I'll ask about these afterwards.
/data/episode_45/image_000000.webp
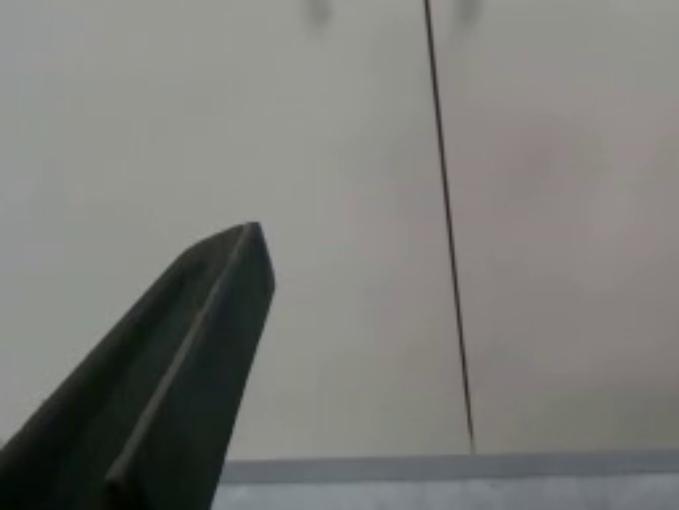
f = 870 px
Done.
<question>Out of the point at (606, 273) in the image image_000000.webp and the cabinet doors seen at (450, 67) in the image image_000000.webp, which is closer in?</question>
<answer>The cabinet doors seen at (450, 67) in the image image_000000.webp.</answer>
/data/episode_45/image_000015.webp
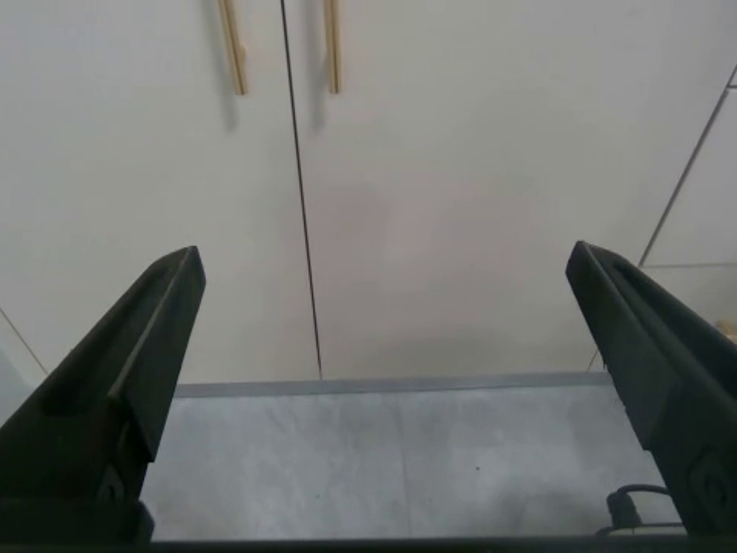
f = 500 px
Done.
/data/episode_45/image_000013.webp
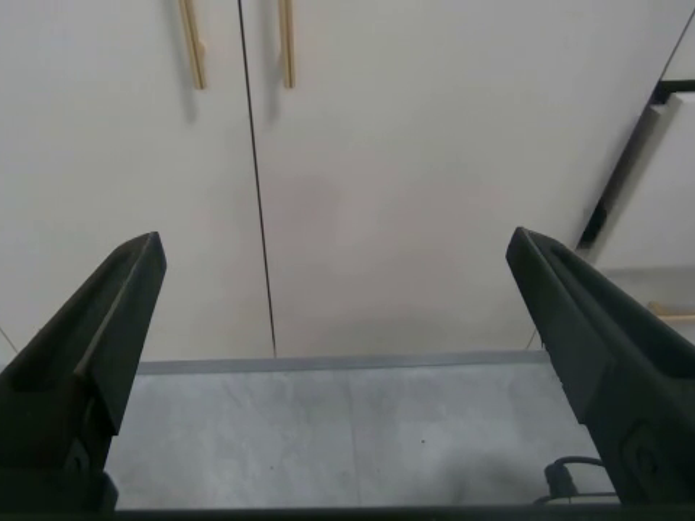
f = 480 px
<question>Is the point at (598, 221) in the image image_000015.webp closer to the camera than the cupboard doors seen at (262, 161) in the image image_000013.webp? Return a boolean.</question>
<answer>False</answer>
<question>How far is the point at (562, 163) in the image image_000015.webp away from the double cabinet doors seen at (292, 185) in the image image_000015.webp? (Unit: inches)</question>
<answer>11 inches.</answer>
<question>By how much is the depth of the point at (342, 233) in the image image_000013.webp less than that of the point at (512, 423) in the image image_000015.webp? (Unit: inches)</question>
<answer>9 inches.</answer>
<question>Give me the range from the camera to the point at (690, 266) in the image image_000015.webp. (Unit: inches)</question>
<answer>24 inches.</answer>
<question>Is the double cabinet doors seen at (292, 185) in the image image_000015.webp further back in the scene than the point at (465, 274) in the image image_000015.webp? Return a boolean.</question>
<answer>False</answer>
